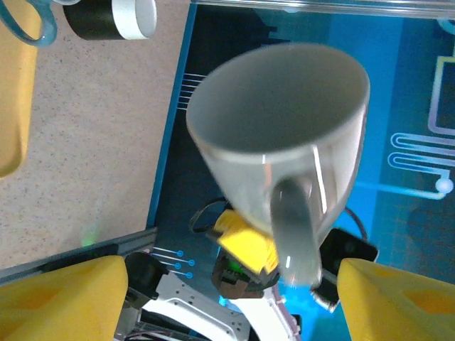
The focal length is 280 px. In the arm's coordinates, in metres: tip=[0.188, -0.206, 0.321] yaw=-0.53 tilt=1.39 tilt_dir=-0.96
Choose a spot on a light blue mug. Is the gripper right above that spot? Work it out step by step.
Light blue mug: pixel (47, 35)
Going straight down, the gripper lands: left of the image
Gap right in the image ≈ 0.190 m
Gap up in the image ≈ -0.025 m
Image right, in the arm's axes = (cos(yaw), sin(yaw)) = (cos(-0.53), sin(-0.53)) = (0.863, -0.506)
Image up, in the arm's axes = (-sin(yaw), cos(yaw)) = (0.506, 0.863)
Move = gap right * image right + gap up * image up = 0.190 * (0.863, -0.506) + (-0.025) * (0.506, 0.863) = (0.151, -0.118) m
New position = tip + move = (0.188, -0.206) + (0.151, -0.118) = (0.339, -0.324) m
Distance to move = sqrt(0.151^2 + (-0.118)^2) = 0.192 m
Lined up (within 0.02 m)? 0.192 >= 0.02, so no
